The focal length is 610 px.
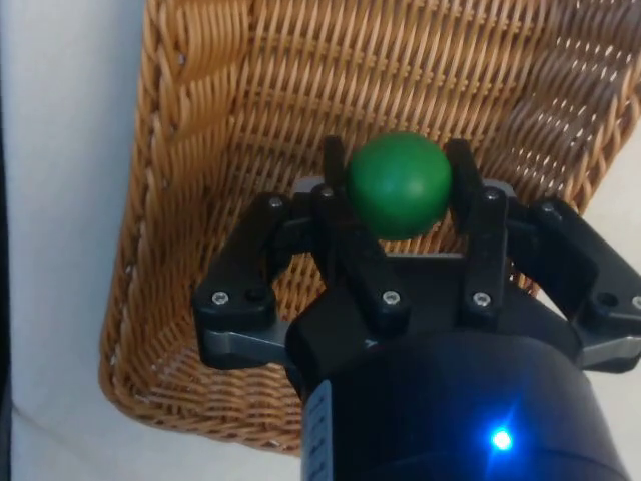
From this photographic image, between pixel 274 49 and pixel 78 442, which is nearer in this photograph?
pixel 274 49

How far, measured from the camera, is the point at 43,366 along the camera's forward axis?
0.391 meters

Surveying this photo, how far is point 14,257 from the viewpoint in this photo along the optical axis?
347 millimetres

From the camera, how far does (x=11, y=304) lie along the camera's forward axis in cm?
36.6

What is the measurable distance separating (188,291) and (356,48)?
0.159m

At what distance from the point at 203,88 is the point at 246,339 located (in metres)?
0.141

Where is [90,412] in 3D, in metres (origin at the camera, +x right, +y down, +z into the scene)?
(-0.156, 0.108, 0.413)

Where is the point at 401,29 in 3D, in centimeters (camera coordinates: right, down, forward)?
(3.4, -9.6, 26.6)

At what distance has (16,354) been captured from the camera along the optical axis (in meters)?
0.385

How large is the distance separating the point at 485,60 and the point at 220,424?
0.227m

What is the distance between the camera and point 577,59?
25.6 cm

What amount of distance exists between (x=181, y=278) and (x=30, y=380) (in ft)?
0.495

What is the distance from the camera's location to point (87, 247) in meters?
0.343

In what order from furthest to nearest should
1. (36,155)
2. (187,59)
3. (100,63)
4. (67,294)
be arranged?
(67,294) → (36,155) → (100,63) → (187,59)

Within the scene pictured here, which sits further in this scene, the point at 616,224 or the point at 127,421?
the point at 127,421

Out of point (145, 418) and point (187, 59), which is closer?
point (187, 59)

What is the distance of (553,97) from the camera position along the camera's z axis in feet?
0.873

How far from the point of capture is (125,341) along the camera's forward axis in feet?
0.980

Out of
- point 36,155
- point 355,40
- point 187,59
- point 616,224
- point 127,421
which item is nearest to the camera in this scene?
point 187,59

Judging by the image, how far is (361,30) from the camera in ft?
0.873

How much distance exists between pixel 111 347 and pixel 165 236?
0.064 metres

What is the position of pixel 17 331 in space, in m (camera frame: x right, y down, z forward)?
(-0.186, 0.049, 0.375)

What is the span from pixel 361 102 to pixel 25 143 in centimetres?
17.1
